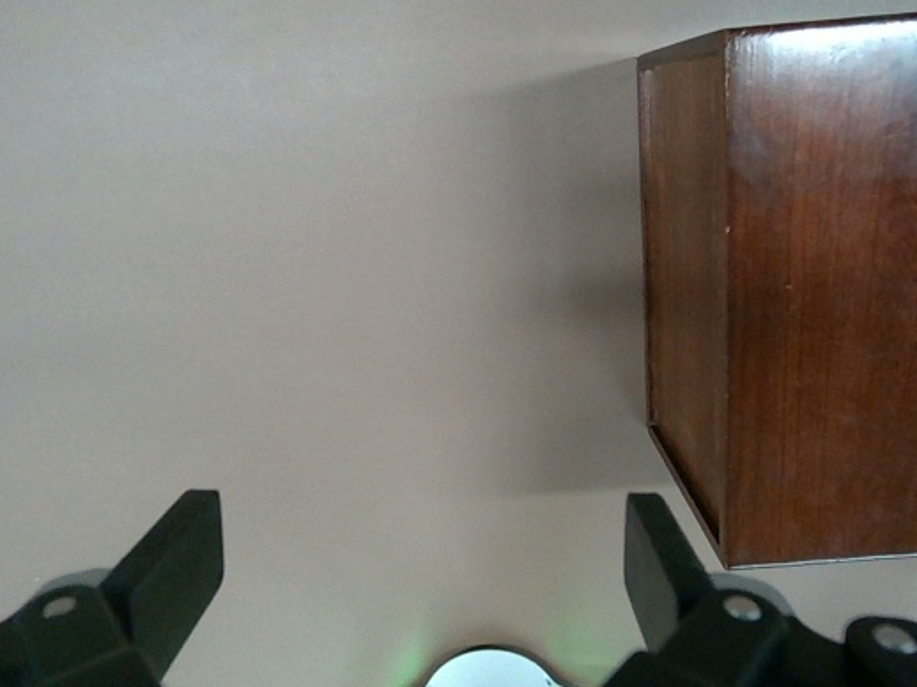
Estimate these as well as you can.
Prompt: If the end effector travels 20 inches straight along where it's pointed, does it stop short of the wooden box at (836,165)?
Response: No.

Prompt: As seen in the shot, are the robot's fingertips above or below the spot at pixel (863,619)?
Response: Above.

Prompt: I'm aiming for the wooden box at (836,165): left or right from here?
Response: Right.

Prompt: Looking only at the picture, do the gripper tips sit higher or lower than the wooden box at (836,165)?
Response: Lower.

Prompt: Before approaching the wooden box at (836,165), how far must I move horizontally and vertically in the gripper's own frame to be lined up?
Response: Right by 8.8 inches, up by 4.0 inches.

